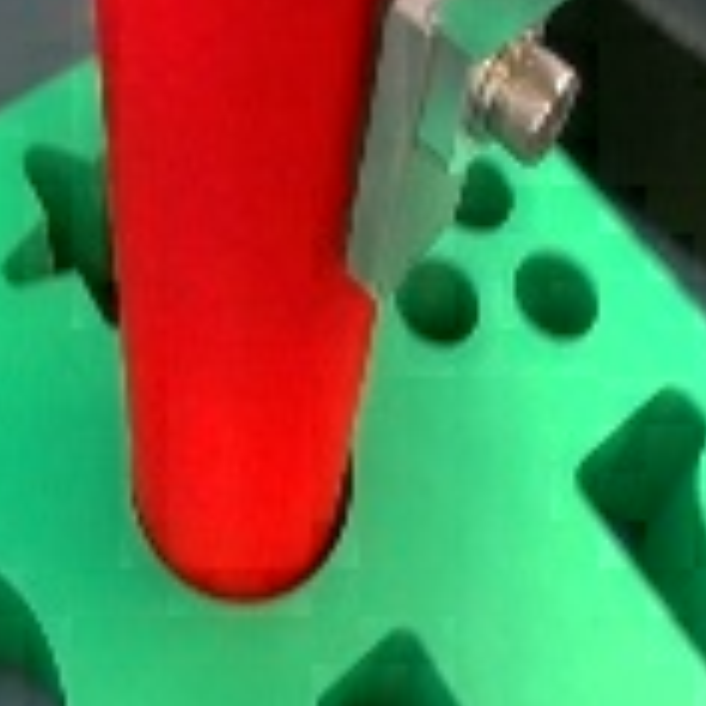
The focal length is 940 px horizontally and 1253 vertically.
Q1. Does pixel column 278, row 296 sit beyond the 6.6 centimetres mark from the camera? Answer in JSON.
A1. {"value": true}

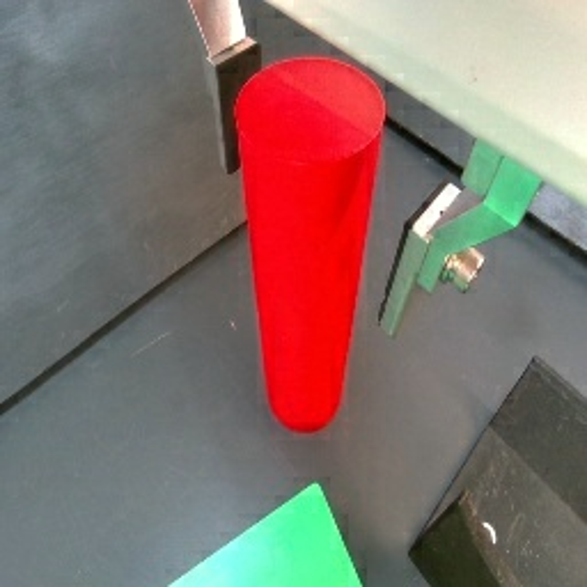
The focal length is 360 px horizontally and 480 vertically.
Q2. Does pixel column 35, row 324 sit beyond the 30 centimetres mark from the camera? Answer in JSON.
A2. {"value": false}

